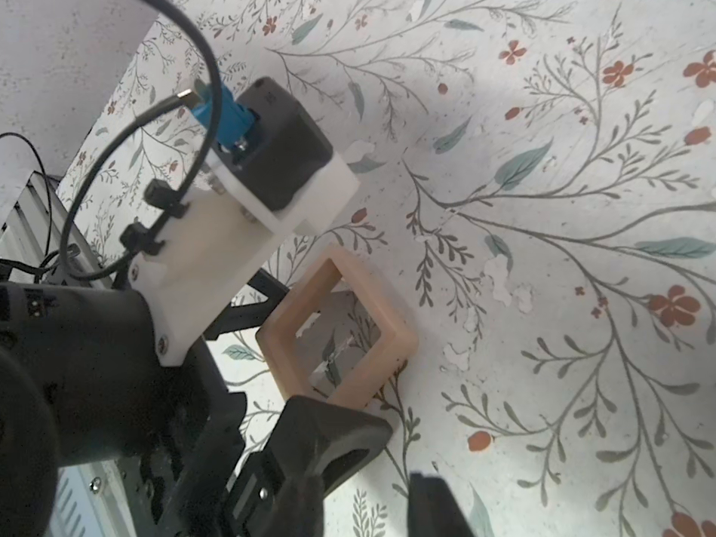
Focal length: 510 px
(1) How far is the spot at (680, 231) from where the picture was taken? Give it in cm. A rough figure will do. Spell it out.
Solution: Twenty centimetres
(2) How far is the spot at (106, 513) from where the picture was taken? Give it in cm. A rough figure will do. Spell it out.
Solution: Thirty-five centimetres
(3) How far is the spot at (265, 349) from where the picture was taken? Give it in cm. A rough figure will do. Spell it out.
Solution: Twenty-nine centimetres
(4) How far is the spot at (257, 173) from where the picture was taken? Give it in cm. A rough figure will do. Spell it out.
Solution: Sixteen centimetres
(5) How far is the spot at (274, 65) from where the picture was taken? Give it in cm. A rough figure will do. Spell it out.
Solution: Forty centimetres
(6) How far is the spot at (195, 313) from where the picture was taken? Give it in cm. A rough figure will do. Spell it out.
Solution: Eighteen centimetres
